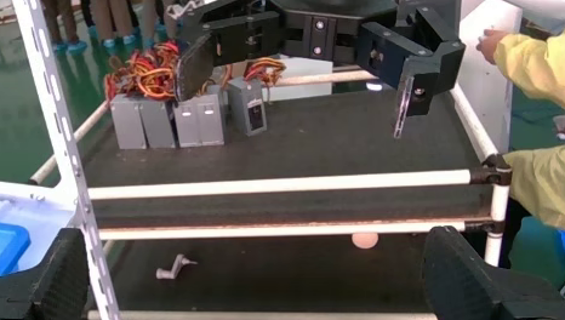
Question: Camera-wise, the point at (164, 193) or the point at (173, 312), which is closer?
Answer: The point at (164, 193).

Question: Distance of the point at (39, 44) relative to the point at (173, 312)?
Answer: About 100 centimeters.

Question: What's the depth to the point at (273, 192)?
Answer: About 119 centimeters.

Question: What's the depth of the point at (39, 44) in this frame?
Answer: About 58 centimeters.

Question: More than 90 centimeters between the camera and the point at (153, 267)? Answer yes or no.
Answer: Yes.

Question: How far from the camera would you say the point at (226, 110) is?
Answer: About 155 centimeters.

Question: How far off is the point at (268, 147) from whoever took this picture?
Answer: About 144 centimeters.

